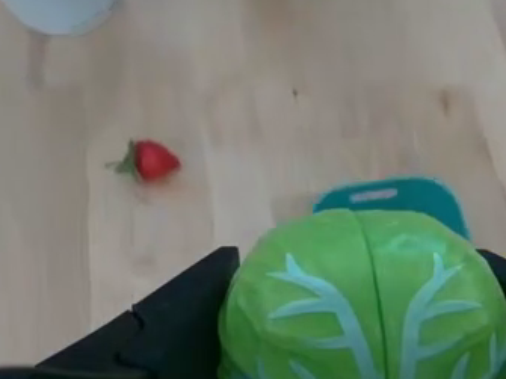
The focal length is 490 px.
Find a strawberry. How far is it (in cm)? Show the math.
Location: (150, 162)
Edges: (128, 148), (160, 177)
Span in pixels = sqrt((160 - 128)^2 + (177 - 148)^2) = 43 px
Real span ≈ 3.2 cm
Distance = focal length * real span / span in pixels = 490 * 3.2 / 43 = 36.5 cm
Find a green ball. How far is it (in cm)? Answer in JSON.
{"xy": [367, 329], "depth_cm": 7.0}
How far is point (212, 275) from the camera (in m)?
0.090
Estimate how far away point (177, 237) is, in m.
0.375
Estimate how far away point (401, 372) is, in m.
0.069
